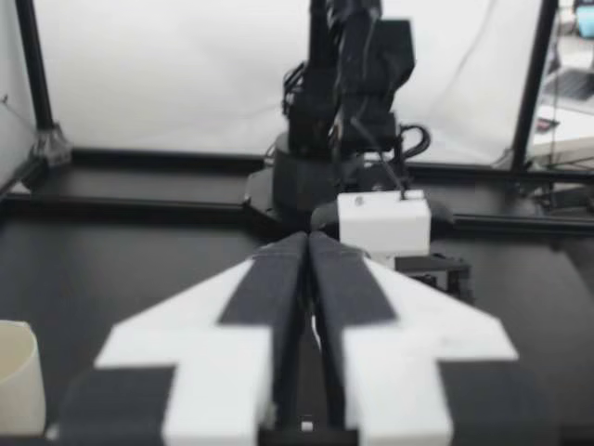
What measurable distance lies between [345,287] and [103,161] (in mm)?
862

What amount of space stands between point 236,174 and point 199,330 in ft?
2.64

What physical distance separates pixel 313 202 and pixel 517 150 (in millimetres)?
373

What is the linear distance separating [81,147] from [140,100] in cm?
11.8

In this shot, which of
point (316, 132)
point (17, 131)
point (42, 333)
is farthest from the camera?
point (17, 131)

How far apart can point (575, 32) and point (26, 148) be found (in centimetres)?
152.5

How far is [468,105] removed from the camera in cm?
89.3

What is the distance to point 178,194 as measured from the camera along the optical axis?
2.618 ft

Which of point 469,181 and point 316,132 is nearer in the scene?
point 316,132

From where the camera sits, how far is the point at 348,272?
0.303ft

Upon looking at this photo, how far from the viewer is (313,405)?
0.48 metres

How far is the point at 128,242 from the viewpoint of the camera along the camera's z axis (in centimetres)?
69.6

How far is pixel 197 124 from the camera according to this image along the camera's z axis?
0.89 metres

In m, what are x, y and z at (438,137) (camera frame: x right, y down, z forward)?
(0.190, -0.128, 0.917)

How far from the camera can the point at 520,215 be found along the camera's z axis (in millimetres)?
761

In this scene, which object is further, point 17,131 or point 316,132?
point 17,131

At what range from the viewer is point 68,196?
75.9 cm

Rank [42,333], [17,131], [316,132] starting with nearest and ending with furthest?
[42,333] → [316,132] → [17,131]

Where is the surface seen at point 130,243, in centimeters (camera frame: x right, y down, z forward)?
(-21.7, 2.9, 69.4)

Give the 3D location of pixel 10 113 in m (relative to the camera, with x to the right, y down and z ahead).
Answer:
(-0.409, -0.142, 0.793)

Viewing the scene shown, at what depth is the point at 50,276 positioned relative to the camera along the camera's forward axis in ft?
2.07

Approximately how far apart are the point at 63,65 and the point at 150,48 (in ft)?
0.42
